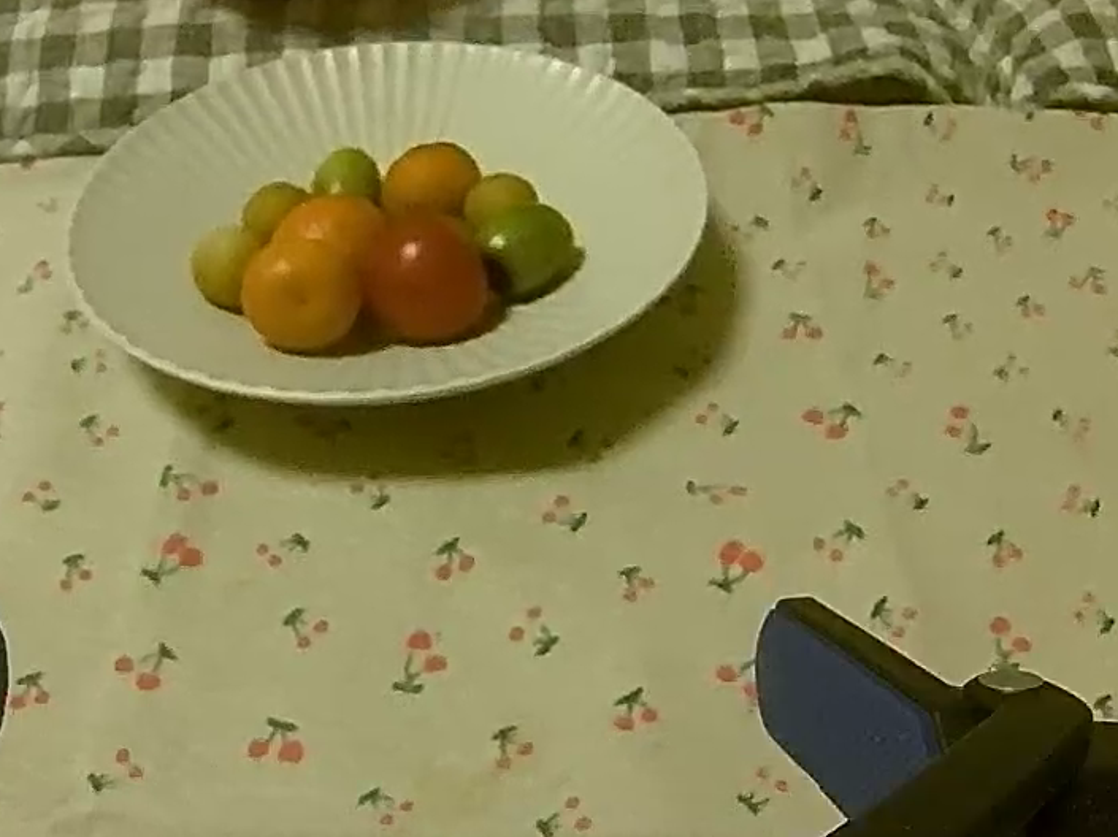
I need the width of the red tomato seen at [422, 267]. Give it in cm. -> I'd say 3.7 centimetres.
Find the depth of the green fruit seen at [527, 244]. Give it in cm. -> About 36.7 centimetres from the camera.
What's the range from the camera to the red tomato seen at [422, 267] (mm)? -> I'd estimate 353 millimetres.
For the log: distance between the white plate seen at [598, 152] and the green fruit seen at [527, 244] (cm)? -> 6.9 centimetres
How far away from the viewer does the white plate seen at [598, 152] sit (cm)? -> About 41.6 centimetres from the camera.
